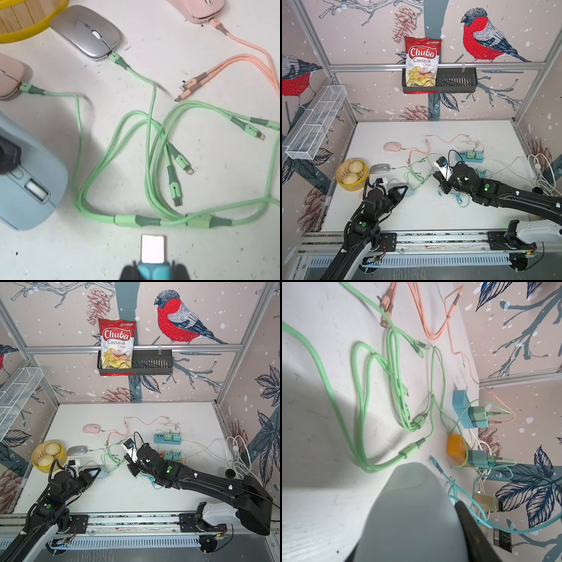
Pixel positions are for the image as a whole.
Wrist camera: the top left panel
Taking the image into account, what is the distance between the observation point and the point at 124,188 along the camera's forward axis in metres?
0.312

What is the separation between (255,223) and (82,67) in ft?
0.867

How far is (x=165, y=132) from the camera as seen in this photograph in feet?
1.108

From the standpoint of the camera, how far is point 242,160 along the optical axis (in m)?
0.314

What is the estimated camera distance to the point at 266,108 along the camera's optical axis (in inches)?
13.44

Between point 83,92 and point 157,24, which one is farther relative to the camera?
point 157,24

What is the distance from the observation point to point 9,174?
0.727ft

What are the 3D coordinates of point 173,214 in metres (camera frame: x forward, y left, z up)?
(0.290, -0.032, -0.063)

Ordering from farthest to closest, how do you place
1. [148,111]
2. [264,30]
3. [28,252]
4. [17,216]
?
[264,30], [148,111], [28,252], [17,216]

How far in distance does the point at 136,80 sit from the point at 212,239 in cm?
19.1

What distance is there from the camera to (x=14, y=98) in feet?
1.242

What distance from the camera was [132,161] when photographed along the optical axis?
325mm

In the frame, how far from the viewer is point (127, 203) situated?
11.99 inches

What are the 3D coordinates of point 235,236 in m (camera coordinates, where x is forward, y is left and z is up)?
(0.281, -0.087, -0.080)

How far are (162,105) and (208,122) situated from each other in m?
0.057

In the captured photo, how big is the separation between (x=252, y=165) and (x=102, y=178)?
153 mm

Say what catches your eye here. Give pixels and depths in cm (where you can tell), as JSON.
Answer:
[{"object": "teal plug", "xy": [152, 247], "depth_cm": 9.4}, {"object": "blue mouse", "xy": [21, 201], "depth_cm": 22.9}, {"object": "green cable", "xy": [188, 217]}]

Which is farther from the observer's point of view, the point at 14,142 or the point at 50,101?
the point at 50,101
